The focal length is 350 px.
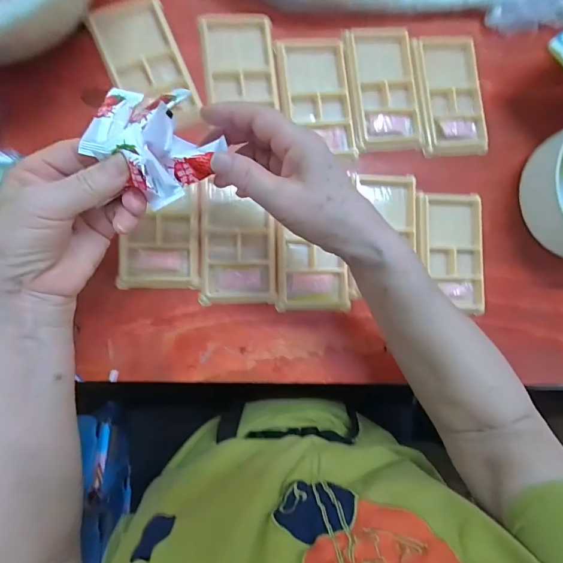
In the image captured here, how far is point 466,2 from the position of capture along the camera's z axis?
403 millimetres

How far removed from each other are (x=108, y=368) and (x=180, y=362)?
71mm

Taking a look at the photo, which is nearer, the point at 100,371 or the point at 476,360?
the point at 476,360

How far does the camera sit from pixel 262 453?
0.316m

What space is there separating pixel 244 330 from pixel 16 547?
0.227 metres

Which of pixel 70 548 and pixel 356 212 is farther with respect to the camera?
pixel 70 548

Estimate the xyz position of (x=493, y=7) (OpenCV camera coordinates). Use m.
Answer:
(0.251, -0.325, 0.411)

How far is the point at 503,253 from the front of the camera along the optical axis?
1.325ft

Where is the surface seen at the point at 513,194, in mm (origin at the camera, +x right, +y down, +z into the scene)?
(276, -103, 410)

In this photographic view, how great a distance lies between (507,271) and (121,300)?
432 millimetres

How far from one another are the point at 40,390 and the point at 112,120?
0.189 meters

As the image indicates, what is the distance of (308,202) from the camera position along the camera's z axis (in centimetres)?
22.9

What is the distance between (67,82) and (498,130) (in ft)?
1.592

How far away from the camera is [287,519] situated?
0.799 feet

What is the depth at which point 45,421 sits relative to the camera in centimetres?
24.2

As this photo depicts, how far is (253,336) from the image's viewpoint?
36.5cm

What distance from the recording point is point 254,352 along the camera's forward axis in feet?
1.193

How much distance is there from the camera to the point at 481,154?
40.8cm

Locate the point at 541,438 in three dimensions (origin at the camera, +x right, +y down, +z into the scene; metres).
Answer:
(0.204, 0.124, 0.272)

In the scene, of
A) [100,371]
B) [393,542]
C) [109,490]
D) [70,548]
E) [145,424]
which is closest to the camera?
[393,542]

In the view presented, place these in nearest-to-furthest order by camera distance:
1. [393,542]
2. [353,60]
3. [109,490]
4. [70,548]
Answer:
[393,542]
[70,548]
[353,60]
[109,490]

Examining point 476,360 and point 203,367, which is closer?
point 476,360

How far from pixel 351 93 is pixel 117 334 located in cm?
36.2
